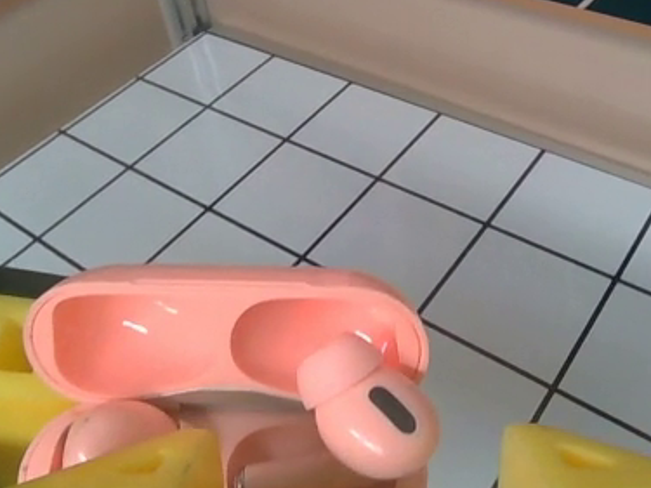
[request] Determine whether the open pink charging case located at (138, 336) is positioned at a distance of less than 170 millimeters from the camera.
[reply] yes
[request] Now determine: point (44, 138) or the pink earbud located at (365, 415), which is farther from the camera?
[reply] point (44, 138)
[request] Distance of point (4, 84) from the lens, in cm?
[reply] around 66.6 centimeters
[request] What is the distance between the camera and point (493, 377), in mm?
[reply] around 430 millimeters
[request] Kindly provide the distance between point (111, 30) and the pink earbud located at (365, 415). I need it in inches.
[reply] around 28.9 inches
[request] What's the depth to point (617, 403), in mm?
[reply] around 409 millimeters
